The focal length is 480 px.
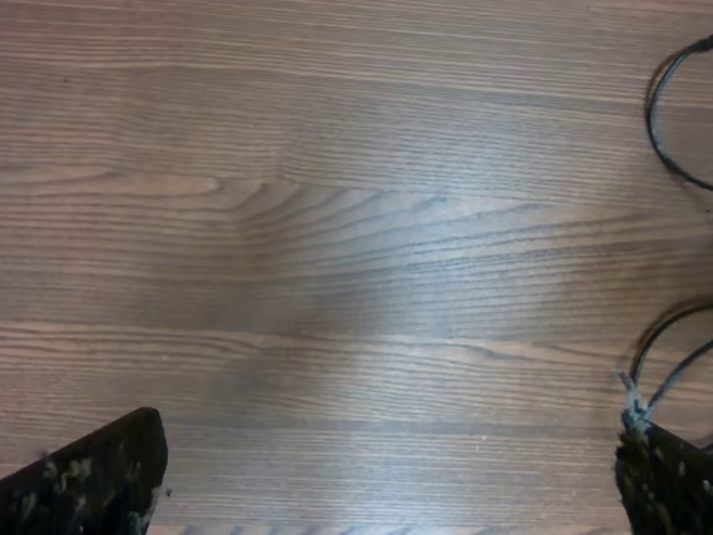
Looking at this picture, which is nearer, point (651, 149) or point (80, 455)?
point (80, 455)

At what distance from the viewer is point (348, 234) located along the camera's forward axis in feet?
1.322

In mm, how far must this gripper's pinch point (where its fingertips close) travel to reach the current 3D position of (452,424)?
338

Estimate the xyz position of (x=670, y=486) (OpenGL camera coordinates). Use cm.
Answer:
(5.1, -3.6, -7.4)

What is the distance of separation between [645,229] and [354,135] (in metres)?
0.268

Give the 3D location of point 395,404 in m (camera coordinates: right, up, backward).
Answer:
(0.034, -0.116, -0.407)

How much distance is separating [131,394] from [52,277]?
112 mm

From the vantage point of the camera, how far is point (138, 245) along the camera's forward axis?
1.317 feet

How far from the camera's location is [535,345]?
407 millimetres

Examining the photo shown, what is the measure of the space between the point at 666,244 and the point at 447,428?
25.3 centimetres

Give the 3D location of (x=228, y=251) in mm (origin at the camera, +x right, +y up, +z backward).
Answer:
(-103, 13, -402)

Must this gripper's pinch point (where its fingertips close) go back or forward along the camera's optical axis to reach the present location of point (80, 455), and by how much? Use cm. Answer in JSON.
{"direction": "back", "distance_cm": 2.0}

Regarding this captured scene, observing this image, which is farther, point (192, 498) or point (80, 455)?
point (192, 498)

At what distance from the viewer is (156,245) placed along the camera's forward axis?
40.2cm

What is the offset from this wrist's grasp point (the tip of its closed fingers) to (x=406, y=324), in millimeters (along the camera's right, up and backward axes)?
(35, -14, -310)

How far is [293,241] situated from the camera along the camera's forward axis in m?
0.403

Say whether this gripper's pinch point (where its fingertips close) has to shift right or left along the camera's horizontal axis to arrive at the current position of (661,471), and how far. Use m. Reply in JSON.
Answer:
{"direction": "right", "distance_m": 0.044}

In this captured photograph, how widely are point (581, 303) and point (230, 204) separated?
30.9 cm

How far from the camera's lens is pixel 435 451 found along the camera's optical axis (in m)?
0.409

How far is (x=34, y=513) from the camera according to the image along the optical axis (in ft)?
0.216

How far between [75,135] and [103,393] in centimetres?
20.6

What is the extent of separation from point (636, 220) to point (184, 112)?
393mm

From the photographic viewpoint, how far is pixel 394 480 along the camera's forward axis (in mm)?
409

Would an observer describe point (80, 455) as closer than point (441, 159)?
Yes

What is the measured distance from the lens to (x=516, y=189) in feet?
1.324
